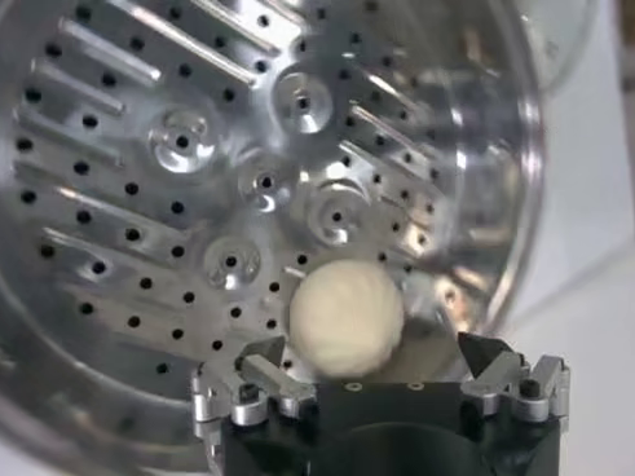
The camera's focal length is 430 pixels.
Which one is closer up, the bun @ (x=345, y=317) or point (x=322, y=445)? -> point (x=322, y=445)
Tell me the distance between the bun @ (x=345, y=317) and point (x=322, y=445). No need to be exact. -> approximately 12 centimetres
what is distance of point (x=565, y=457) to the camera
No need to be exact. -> approximately 37 centimetres
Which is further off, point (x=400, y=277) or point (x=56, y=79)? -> point (x=400, y=277)
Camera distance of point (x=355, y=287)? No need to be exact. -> approximately 25 centimetres
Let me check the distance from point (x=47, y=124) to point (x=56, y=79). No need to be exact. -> approximately 2 centimetres
